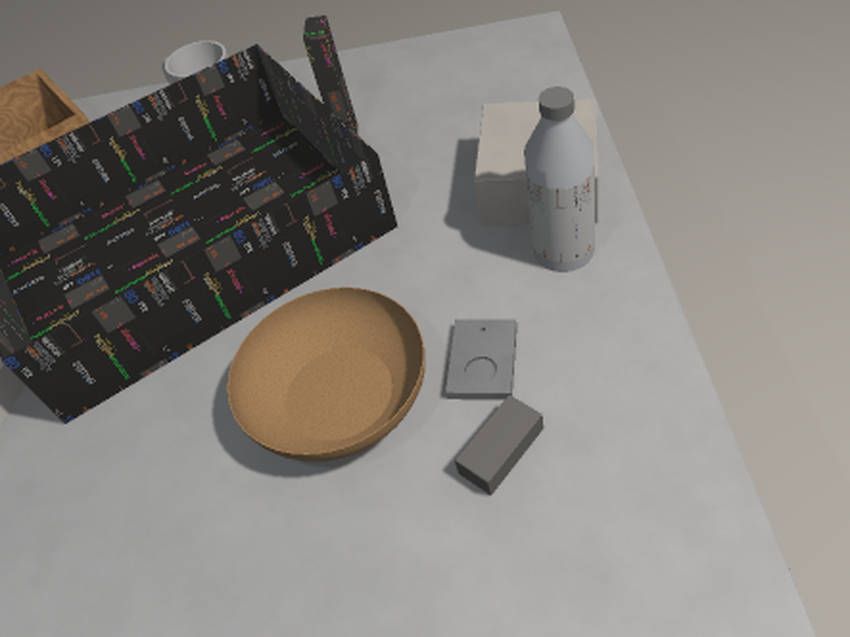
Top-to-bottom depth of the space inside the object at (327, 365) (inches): 2
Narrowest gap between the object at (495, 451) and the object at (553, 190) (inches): 6
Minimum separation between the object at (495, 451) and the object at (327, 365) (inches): 2
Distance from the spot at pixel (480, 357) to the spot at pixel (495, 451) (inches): 4
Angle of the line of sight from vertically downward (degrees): 39
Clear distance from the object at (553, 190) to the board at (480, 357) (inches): 3
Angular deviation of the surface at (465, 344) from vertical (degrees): 90
